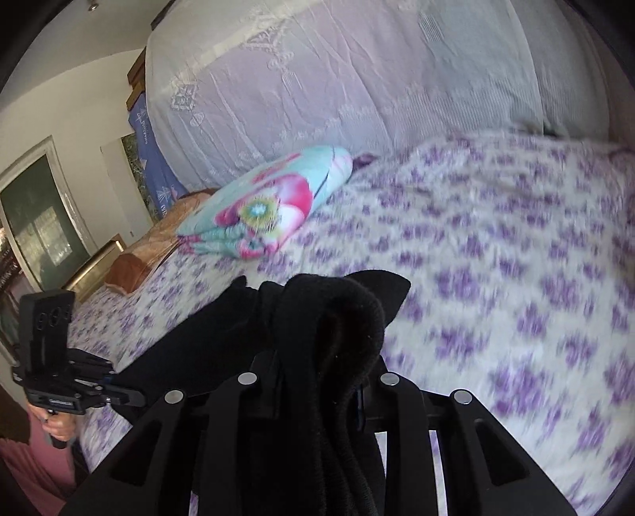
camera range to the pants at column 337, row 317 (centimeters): 8.6
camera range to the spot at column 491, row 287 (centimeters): 25.1
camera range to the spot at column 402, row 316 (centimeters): 27.1
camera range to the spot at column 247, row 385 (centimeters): 7.5
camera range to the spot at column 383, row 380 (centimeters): 7.7
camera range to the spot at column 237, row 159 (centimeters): 84.6
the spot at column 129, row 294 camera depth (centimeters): 58.2
